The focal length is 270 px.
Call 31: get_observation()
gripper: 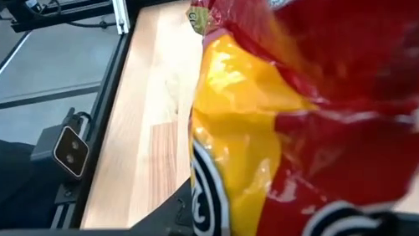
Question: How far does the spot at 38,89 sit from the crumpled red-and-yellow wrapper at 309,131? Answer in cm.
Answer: 230.6 cm

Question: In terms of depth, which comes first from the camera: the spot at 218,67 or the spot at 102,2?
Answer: The spot at 218,67

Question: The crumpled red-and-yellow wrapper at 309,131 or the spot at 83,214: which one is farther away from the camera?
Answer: The spot at 83,214

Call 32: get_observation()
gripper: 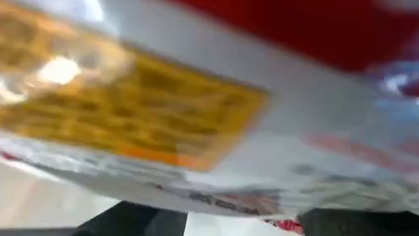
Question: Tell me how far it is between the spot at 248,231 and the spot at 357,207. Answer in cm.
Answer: 7.8 cm

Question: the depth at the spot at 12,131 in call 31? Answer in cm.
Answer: 169.6 cm

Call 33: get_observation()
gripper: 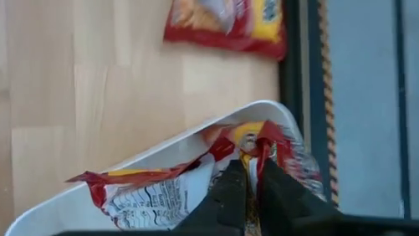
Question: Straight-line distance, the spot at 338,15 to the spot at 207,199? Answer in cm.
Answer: 152.1 cm

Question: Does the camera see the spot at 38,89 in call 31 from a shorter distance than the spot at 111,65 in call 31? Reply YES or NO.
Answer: NO

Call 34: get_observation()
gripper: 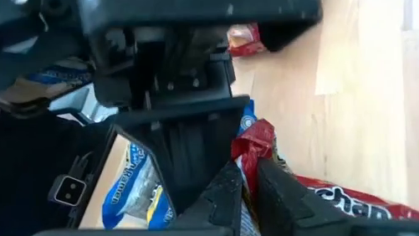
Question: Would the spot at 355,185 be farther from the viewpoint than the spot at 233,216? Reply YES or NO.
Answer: YES

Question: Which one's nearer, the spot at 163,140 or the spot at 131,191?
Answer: The spot at 163,140

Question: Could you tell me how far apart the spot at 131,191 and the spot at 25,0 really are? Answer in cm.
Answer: 22.5 cm

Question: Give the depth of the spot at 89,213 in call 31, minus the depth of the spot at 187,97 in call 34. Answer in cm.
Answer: 14.7 cm

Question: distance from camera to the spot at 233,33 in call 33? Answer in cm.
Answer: 24.3 cm

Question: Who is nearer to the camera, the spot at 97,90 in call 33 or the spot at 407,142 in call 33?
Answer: The spot at 97,90 in call 33

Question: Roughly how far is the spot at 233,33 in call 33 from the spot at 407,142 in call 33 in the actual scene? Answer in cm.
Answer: 162.5 cm

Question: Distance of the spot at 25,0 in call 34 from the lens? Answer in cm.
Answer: 10.9 cm

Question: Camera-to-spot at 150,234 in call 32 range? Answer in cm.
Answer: 6.1 cm

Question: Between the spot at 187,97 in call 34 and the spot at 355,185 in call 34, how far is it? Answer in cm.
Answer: 23.6 cm

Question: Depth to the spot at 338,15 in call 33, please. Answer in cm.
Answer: 134.4 cm

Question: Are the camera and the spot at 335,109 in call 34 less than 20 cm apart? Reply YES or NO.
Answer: NO

